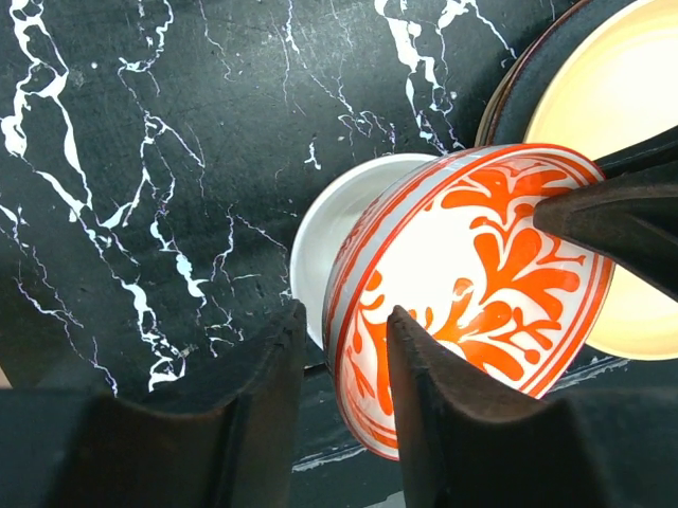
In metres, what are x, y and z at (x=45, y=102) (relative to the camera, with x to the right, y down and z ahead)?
(-0.156, -0.081, 0.246)

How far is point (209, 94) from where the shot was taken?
0.836 ft

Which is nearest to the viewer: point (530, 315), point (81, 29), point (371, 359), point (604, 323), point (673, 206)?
point (673, 206)

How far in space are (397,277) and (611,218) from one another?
75 mm

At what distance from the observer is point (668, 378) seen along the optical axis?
34.9 cm

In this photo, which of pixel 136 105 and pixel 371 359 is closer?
pixel 371 359

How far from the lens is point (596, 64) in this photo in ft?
0.740

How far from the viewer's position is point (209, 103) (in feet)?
0.840

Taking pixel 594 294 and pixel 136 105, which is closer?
pixel 594 294

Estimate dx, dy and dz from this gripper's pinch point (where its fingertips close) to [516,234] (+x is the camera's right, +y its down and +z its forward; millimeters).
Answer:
(68, -27, 28)

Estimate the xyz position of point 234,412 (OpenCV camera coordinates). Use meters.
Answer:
(-0.015, 0.022, 0.064)

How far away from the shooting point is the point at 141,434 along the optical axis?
0.122 feet

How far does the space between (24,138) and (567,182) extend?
0.877 feet

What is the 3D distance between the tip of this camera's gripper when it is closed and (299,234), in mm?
76

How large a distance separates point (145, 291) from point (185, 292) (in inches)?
0.93

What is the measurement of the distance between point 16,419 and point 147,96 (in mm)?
252

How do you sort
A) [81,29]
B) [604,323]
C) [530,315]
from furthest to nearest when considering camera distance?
[604,323]
[81,29]
[530,315]

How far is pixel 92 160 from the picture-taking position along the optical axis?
256 millimetres

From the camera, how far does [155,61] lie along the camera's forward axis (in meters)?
0.247

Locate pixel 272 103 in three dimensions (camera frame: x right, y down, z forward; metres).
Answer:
(-0.037, -0.085, 0.260)

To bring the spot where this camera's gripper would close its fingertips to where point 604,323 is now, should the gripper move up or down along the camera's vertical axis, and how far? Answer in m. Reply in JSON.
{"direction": "down", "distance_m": 0.022}

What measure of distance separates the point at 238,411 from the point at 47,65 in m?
0.254

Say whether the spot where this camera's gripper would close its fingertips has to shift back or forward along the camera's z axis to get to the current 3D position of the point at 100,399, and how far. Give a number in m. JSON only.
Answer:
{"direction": "back", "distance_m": 0.116}

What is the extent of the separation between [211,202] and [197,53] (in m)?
0.081

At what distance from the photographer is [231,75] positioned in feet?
0.832

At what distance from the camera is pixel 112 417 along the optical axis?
3.4 cm

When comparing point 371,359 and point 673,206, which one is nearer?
point 673,206
